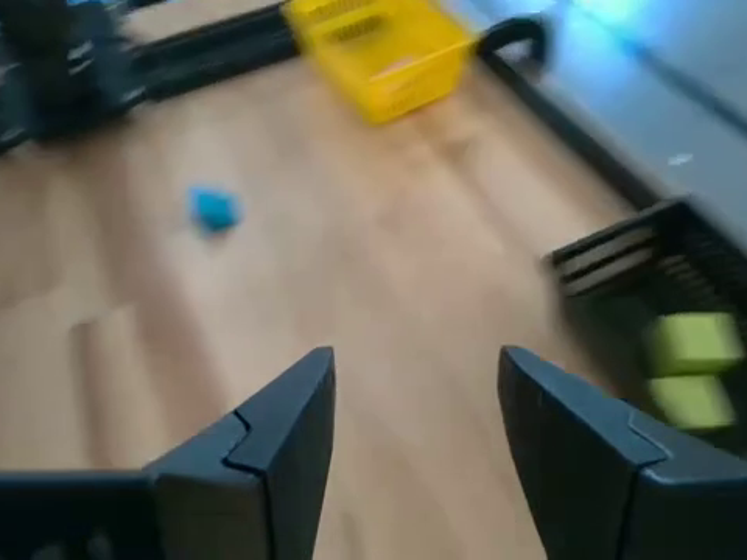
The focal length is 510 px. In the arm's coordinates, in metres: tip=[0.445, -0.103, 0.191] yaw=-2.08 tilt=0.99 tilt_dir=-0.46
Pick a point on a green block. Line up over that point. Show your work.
Green block: at (696, 347)
Spot straight below the gripper: (425, 534)
Gap right in the picture ≈ 0.160 m
Gap up in the picture ≈ 0.089 m
Picture right, in the arm's axes = (cos(yaw), sin(yaw)) = (cos(-2.08), sin(-2.08)) = (-0.487, -0.873)
Picture up, in the arm's axes = (-sin(yaw), cos(yaw)) = (0.873, -0.487)
Move = gap right · picture right + gap up · picture up = 0.160 · (-0.487, -0.873) + 0.089 · (0.873, -0.487) = (0.000, -0.183) m
New position = tip + move = (0.445, -0.103) + (0.000, -0.183) = (0.445, -0.286) m
Distance to move = √(0.000² + (-0.183)²) = 0.183 m
Lined up before moving (within 0.02 m)? 0.183 ≥ 0.02, so no
